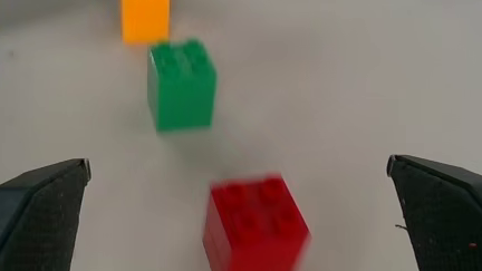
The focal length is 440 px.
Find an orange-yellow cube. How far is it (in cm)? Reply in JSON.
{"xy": [143, 2], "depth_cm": 28.3}
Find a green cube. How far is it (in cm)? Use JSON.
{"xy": [182, 85], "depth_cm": 22.3}
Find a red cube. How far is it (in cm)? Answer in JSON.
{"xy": [254, 234], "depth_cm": 15.3}
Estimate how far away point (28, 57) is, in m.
0.28
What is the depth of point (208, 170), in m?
0.23
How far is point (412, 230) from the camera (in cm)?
9.4
